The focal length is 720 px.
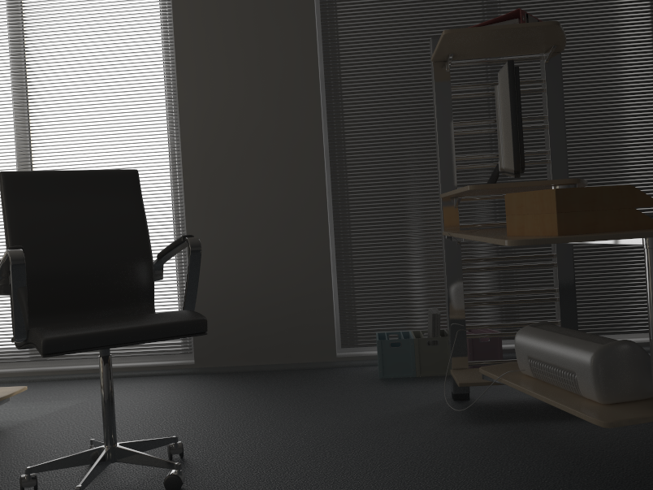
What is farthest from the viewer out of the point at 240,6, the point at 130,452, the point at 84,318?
the point at 240,6

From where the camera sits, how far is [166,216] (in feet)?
13.8

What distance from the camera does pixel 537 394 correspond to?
207cm

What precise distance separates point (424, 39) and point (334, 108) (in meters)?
0.63

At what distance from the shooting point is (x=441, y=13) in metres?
3.99

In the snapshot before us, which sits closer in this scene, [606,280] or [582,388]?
[582,388]

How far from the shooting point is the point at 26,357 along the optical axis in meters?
4.17

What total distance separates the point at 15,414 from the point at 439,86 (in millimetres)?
2442

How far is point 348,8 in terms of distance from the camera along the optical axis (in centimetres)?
401

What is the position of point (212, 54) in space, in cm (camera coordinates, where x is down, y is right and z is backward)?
(-107, -64, -399)

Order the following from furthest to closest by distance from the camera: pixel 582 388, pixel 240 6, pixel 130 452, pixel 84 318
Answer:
pixel 240 6 → pixel 84 318 → pixel 130 452 → pixel 582 388

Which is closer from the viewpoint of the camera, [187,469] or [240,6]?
[187,469]

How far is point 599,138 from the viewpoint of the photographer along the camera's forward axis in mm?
3981

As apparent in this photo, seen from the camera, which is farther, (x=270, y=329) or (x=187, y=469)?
(x=270, y=329)

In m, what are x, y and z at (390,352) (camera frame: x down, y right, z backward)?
(0.54, 0.32, -3.65)

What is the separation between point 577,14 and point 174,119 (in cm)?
231

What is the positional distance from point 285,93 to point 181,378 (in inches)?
65.8

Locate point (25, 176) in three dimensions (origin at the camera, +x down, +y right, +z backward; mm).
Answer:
(-237, -1047, -2470)

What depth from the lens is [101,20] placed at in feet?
13.4

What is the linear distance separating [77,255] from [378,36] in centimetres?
228

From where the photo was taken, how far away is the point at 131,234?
258 cm

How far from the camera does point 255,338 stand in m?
4.03

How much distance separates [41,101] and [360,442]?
278 centimetres
